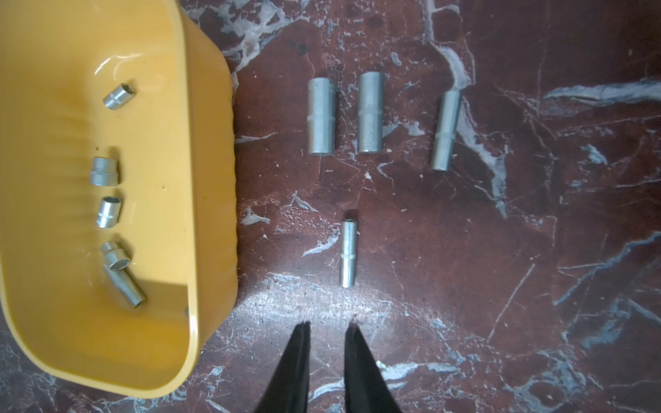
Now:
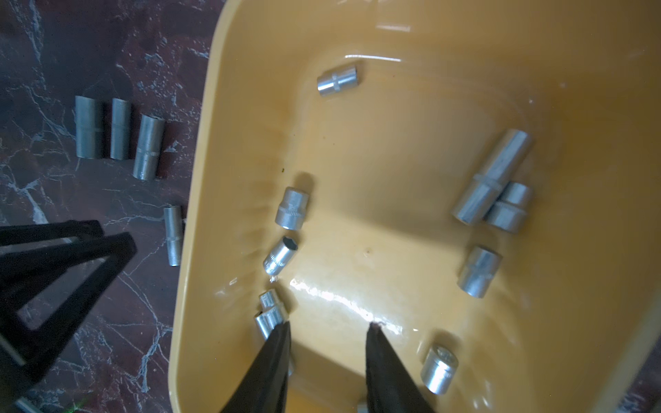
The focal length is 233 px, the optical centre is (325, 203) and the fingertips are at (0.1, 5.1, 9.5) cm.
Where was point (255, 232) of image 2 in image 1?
[80, 197]
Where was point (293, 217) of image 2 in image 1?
[104, 176]
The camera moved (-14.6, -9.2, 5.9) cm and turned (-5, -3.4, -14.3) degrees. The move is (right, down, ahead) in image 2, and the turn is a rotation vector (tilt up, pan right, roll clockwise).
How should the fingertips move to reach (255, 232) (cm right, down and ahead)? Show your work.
Same point in image 1: (80, 197)
Lens distortion: small
Without the rotation = (80, 197) rotated by (5, 3.4, 14.3) degrees = (115, 121)
Parallax in x = 115 − 255 = -140 px
Pixels from centre = 115 − 325 = -210 px
Depth = (focal length × move right − pixels from centre × move ahead) / parallax = (233 × (-14.6) − (-210) × 5.9) / (-140) = (-3401.8 − (-1239)) / (-140) = -2162.8 / (-140) = 15.4 cm
Right of the camera = (x − centre x) × depth / focal length = (255 − 325) × 15.4 / 233 = -4.6 cm
Down from the camera = (y − centre y) × depth / focal length = (232 − 203) × 15.4 / 233 = 1.9 cm
Offset = (right, down, depth) − fingertips = (-4.6, 1.9, 15.4) − (0.1, 5.1, 9.5) = (-4.7, -3.2, 5.9) cm
Between the fingers? no
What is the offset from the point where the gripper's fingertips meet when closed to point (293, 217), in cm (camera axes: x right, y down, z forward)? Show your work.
Same point in image 1: (104, 176)
Lens distortion: small
Without the rotation = (104, 176) rotated by (5, 3.4, 14.3) degrees = (139, 106)
Parallax in x = 139 − 293 = -154 px
Pixels from centre = 139 − 325 = -186 px
Depth = (focal length × move right − pixels from centre × move ahead) / parallax = (233 × (-14.6) − (-186) × 5.9) / (-154) = (-3401.8 − (-1097.4)) / (-154) = -2304.4 / (-154) = 15.0 cm
Right of the camera = (x − centre x) × depth / focal length = (293 − 325) × 15.0 / 233 = -2.1 cm
Down from the camera = (y − centre y) × depth / focal length = (217 − 203) × 15.0 / 233 = 0.9 cm
Offset = (right, down, depth) − fingertips = (-2.1, 0.9, 15.0) − (0.1, 5.1, 9.5) = (-2.2, -4.2, 5.5) cm
Between the fingers? no
